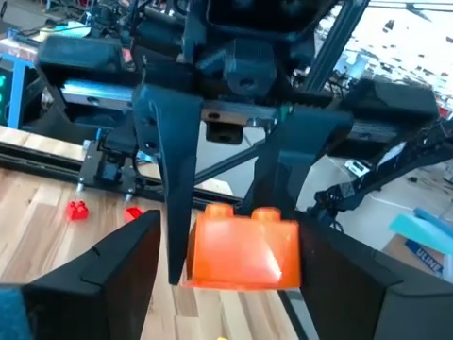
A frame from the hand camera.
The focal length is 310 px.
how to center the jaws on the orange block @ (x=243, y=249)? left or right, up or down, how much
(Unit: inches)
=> Just 0.2 inches to the right and 0.2 inches down.
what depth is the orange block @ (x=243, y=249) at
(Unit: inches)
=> Its depth is about 4.1 inches.
